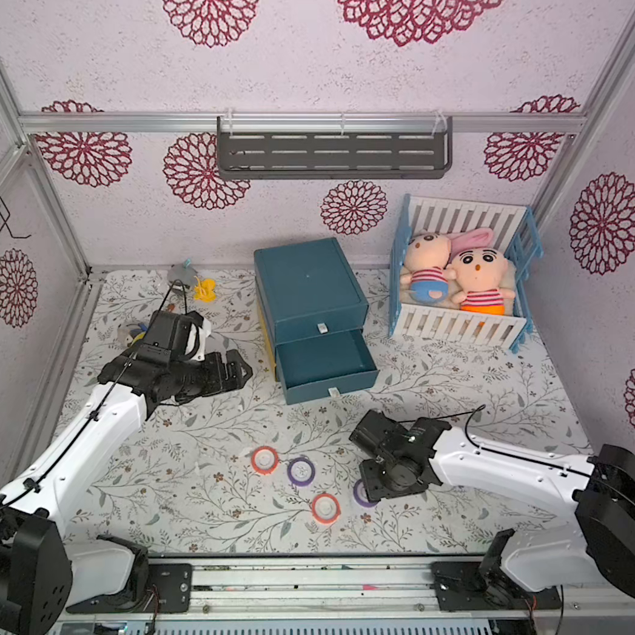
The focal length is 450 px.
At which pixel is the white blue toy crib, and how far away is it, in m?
(515, 231), 1.134 m
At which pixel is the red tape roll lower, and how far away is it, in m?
(325, 509), 0.839 m
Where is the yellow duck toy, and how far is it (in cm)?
(205, 291), 117.0 cm
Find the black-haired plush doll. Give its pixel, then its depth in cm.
(477, 265), 103.1 cm
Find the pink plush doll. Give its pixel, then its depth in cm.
(427, 255), 107.3 cm
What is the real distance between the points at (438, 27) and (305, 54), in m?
0.249
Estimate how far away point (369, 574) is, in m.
0.783
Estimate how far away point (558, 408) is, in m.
0.975
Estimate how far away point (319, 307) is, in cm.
86.5
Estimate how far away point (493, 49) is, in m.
0.860
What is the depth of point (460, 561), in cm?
79.9
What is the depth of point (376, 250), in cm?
125.9
